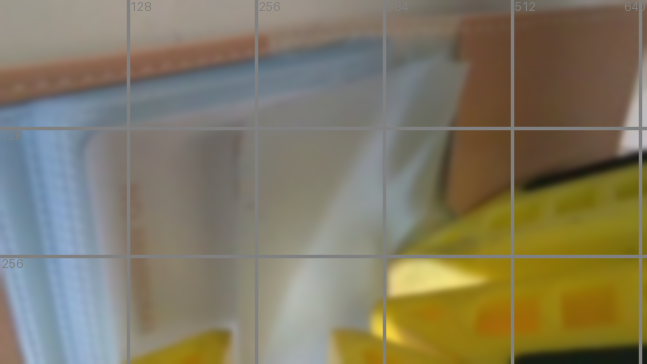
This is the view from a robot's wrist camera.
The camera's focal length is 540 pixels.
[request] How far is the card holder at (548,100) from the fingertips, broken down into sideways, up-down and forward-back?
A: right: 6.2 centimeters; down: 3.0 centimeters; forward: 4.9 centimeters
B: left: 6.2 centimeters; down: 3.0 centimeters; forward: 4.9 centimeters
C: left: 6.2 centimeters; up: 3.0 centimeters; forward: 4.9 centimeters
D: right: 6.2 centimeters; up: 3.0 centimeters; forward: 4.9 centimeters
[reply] D
